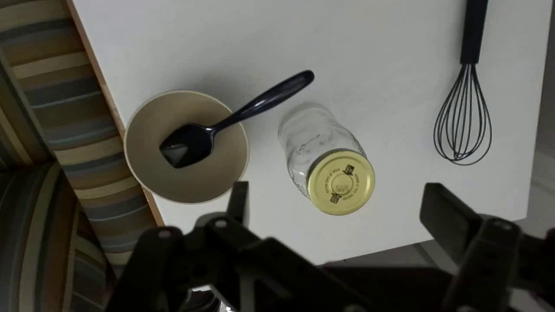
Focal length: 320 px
range to the spot at pixel (368,37): 42.1 cm
range to the spot at pixel (364,148): 48.3 cm
depth at the spot at pixel (32,128): 67.3 cm
sensor-to-spot at pixel (79,249) distance: 54.9 cm
the spot at pixel (455,105) depth: 46.0 cm
